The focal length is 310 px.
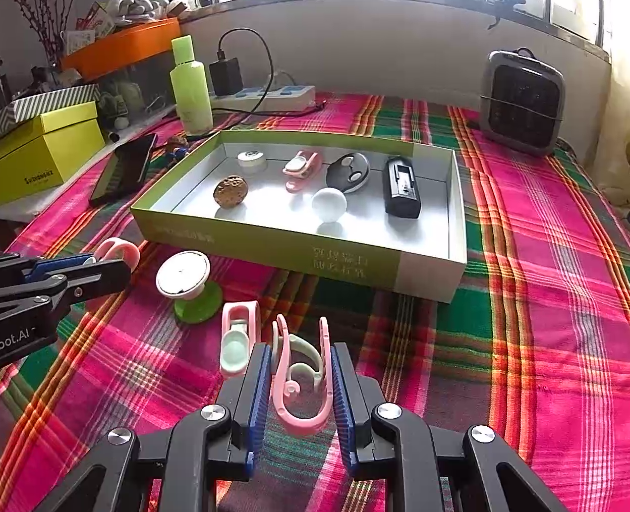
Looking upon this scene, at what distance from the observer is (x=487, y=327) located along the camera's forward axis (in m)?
0.162

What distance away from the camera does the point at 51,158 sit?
1.132ft

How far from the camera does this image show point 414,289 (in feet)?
0.580

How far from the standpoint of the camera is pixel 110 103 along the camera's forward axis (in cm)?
51.1

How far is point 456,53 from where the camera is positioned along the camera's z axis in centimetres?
45.7

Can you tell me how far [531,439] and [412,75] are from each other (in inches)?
24.09

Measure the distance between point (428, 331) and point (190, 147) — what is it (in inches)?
14.61

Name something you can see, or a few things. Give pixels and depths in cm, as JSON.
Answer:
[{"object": "green-walled box", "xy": [279, 249], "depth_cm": 19.2}]

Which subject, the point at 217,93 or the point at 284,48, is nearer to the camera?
the point at 217,93

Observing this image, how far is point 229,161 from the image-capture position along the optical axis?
0.324m

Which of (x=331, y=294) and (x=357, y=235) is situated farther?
(x=357, y=235)

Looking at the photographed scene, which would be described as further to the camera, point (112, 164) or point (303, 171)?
point (112, 164)

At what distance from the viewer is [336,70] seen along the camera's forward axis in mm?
556

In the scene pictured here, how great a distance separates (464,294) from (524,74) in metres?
0.319

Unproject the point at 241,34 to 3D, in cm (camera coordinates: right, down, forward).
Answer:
(-15.0, -48.9, 54.0)

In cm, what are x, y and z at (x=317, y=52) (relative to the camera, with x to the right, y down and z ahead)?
(1.1, -41.8, 54.0)

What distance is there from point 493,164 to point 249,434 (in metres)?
0.362

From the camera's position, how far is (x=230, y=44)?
56.0 centimetres
